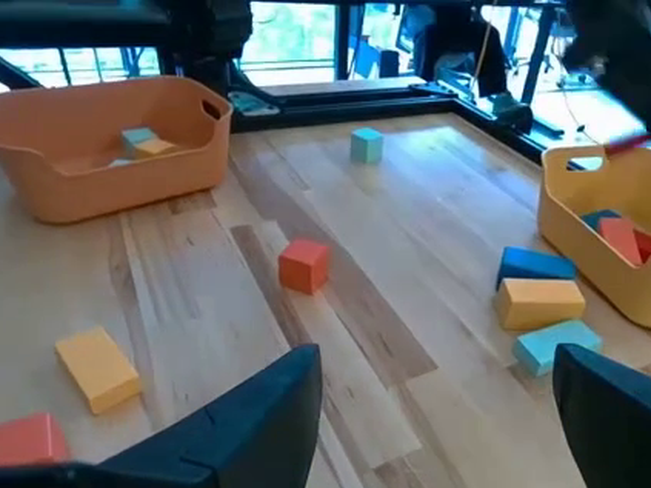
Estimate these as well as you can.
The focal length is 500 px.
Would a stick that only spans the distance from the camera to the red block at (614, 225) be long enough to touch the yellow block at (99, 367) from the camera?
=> Yes.
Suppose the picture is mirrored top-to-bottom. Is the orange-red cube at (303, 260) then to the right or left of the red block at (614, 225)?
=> Left.
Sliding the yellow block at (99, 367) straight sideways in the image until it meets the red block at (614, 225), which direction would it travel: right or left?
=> Right.
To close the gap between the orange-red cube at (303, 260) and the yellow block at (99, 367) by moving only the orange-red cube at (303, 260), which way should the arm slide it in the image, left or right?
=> Left.
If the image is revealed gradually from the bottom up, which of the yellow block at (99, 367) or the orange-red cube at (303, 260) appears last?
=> The orange-red cube.
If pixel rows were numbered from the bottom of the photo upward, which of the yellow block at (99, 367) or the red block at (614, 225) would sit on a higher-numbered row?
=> The red block.
